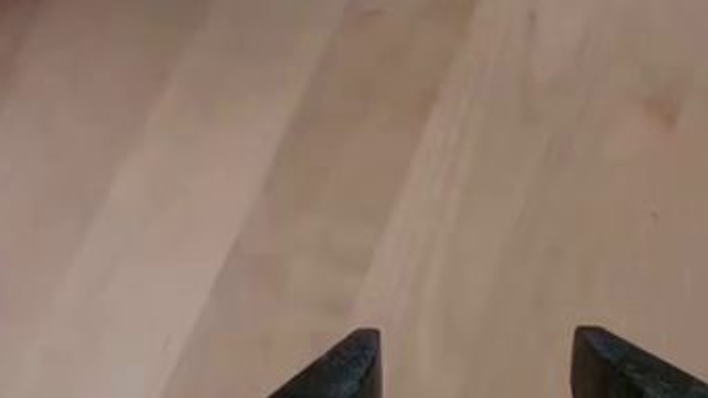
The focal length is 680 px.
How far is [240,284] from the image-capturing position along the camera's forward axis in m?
0.235

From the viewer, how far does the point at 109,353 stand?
226mm

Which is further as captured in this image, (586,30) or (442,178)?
(586,30)

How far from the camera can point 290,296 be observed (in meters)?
0.235

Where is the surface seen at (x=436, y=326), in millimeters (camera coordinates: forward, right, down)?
(235, 30, 45)

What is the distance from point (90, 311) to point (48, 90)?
0.267 feet

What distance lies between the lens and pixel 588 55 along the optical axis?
0.273 metres

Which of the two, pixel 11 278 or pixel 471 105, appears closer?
pixel 11 278

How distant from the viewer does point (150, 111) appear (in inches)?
9.94

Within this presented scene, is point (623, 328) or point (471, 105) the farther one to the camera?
point (471, 105)

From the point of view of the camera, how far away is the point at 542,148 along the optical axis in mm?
259

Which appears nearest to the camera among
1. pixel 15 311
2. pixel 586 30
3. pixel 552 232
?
pixel 15 311

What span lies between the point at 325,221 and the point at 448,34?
0.301 feet

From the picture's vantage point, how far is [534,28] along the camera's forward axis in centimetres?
27.5

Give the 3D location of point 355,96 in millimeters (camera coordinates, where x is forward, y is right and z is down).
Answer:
(260, 1, -38)

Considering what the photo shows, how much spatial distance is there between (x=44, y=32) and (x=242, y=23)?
7.0cm

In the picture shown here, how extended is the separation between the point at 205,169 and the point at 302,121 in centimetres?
3.9

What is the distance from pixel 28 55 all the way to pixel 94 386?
121 millimetres

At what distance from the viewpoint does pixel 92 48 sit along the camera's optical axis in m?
0.258

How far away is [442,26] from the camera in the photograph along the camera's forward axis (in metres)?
0.272

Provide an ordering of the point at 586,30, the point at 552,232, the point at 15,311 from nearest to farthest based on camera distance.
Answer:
the point at 15,311, the point at 552,232, the point at 586,30

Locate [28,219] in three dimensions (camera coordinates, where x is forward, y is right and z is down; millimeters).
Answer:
(237, -109, 8)

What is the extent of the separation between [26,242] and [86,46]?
0.245 feet
